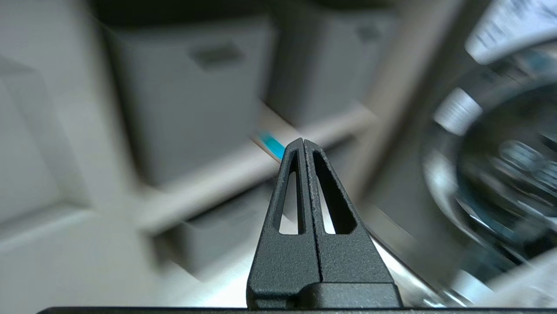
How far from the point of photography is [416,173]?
845mm

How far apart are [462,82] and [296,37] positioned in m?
0.412

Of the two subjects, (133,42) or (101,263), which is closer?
(133,42)

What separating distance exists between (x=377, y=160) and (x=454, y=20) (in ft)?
1.442

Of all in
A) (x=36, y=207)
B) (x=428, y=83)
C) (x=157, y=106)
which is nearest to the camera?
(x=36, y=207)

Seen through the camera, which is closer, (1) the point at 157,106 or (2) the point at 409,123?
(1) the point at 157,106

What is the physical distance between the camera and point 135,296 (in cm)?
57.2

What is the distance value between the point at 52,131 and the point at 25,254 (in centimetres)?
17.4

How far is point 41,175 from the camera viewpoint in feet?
0.957

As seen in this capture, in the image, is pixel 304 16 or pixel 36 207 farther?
pixel 304 16

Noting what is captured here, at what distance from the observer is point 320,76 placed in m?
0.643

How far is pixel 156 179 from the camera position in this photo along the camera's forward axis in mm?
512

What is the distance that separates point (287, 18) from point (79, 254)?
55.2 cm

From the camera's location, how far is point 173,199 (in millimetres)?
527

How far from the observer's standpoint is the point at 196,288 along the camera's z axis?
0.819 m

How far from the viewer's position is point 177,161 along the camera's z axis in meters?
0.519

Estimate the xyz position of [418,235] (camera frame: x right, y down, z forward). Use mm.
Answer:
(468, 248, 940)

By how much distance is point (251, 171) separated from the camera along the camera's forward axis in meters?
0.622

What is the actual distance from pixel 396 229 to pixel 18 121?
1.026 m

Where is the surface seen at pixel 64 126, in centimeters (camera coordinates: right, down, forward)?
(-20.5, -3.3, 27.3)

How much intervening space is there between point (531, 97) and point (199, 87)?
2.215 feet

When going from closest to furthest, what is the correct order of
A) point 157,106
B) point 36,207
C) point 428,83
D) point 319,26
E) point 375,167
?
point 36,207
point 157,106
point 319,26
point 428,83
point 375,167

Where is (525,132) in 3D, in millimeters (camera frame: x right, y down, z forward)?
(556, -62, 632)
